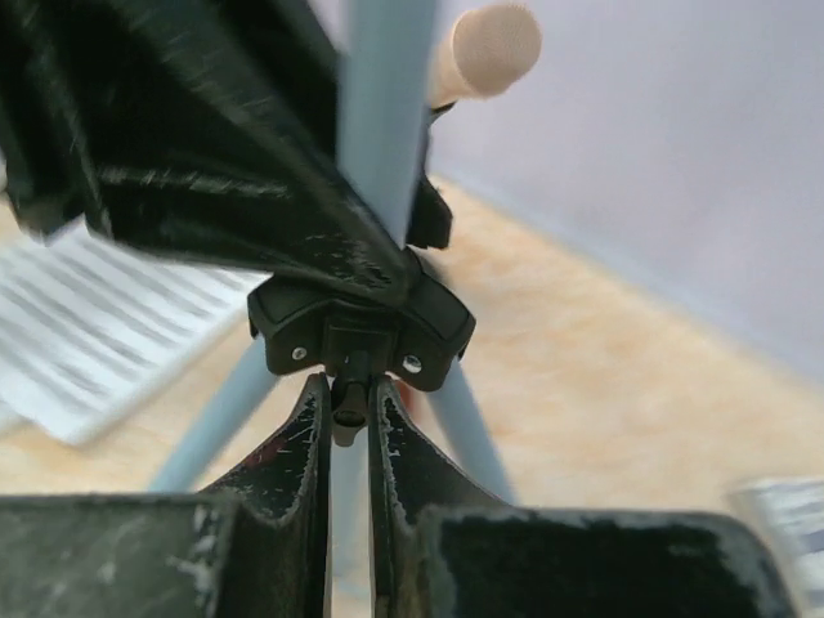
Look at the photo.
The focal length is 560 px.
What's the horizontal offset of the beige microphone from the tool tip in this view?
0.070 m right

